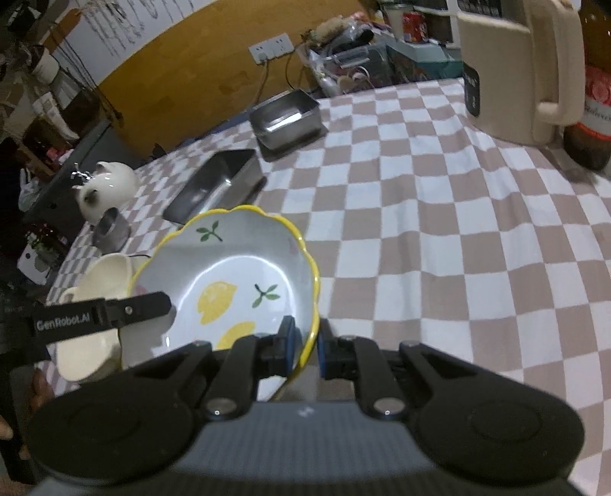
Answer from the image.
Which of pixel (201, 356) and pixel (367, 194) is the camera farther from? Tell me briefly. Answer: Pixel (367, 194) is the farther one.
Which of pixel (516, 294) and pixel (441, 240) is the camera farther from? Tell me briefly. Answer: Pixel (441, 240) is the farther one.
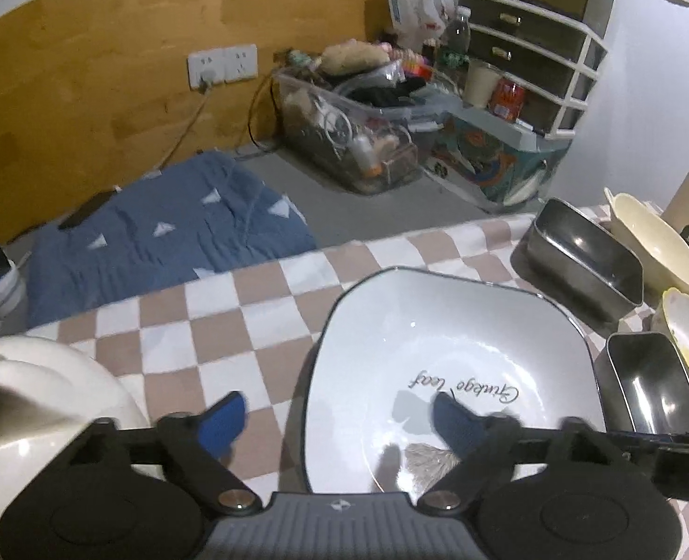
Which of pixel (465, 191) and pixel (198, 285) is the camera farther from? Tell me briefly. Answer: Pixel (465, 191) is the farther one.
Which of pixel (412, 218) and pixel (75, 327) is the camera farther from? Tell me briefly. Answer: Pixel (412, 218) is the farther one.
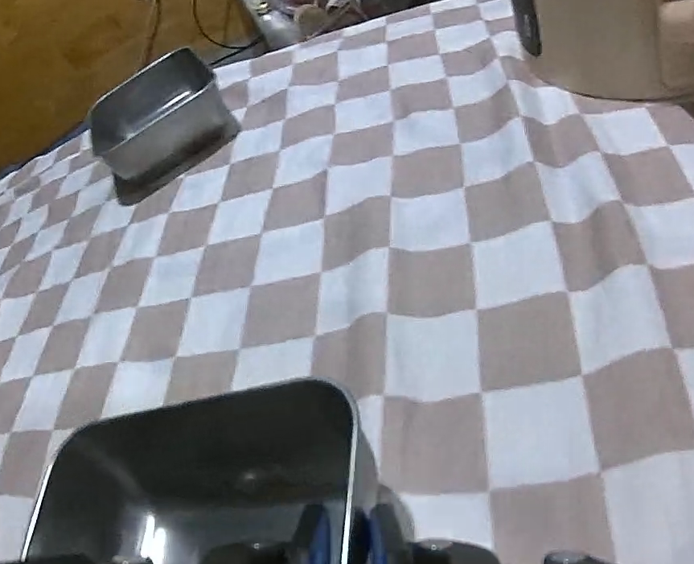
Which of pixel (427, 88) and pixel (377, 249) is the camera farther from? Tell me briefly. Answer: Pixel (427, 88) is the farther one.
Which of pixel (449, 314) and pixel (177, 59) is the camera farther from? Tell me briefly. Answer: Pixel (177, 59) is the farther one.
